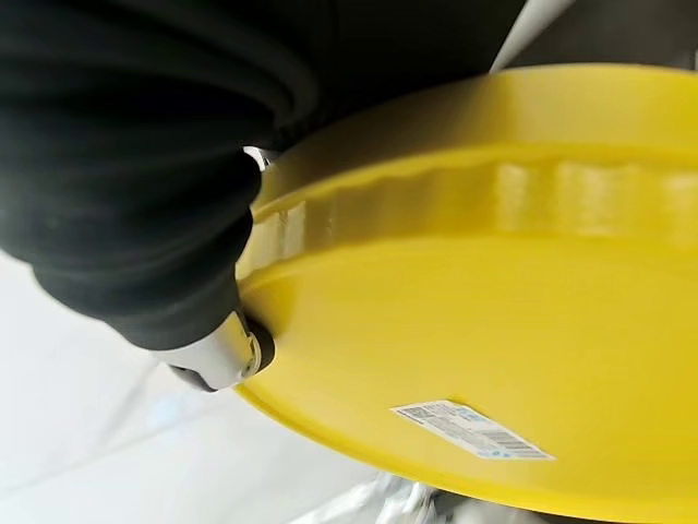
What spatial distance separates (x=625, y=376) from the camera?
0.104 metres

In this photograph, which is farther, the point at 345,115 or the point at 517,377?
the point at 517,377

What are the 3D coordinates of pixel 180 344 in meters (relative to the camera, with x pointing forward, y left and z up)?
(0.080, 0.035, -0.015)

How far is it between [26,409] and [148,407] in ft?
0.338

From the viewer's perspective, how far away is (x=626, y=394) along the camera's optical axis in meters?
0.112

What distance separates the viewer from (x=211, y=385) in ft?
0.345

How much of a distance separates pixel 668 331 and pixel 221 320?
4.26 inches

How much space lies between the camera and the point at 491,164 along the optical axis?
5.7 centimetres

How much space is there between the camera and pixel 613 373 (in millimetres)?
104

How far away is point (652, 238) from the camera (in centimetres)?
4.9

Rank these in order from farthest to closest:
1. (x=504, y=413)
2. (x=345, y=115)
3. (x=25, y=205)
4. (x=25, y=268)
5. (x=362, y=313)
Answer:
(x=25, y=268)
(x=504, y=413)
(x=362, y=313)
(x=345, y=115)
(x=25, y=205)

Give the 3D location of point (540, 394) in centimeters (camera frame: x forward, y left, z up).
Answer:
(12.2, -7.4, -4.1)

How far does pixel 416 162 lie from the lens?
6.1cm

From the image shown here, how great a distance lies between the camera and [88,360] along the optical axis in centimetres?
32.8

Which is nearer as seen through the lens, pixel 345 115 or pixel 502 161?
pixel 502 161

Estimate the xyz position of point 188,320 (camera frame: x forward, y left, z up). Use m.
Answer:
(0.073, 0.030, -0.009)

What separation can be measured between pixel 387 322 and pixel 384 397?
0.196ft

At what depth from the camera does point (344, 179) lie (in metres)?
0.069

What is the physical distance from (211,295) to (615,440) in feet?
0.542

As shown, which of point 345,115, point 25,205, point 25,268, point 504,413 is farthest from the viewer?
point 25,268

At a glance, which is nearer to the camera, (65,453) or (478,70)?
(478,70)

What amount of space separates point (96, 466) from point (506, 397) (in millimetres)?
377
